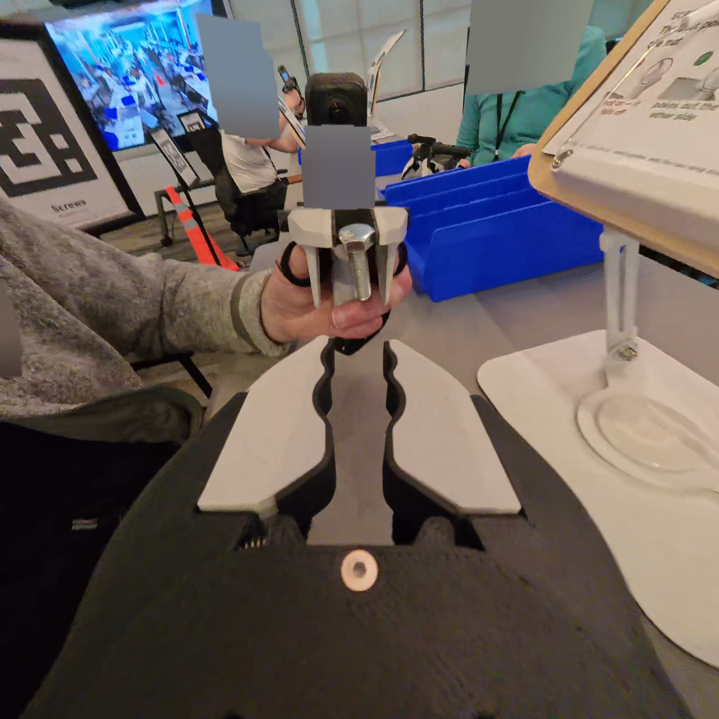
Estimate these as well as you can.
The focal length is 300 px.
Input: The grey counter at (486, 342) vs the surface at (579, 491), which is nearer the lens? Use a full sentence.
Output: Of the grey counter at (486, 342) and the surface at (579, 491), the shallower in depth is the surface at (579, 491).
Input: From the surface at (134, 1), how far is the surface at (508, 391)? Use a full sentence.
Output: A straight line from the surface at (134, 1) to the surface at (508, 391) would be 4272 mm long.
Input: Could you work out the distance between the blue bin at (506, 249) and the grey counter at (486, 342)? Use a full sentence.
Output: As the crow flies, the blue bin at (506, 249) to the grey counter at (486, 342) is 126 mm.
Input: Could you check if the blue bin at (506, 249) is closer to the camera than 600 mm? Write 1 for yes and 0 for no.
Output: 1
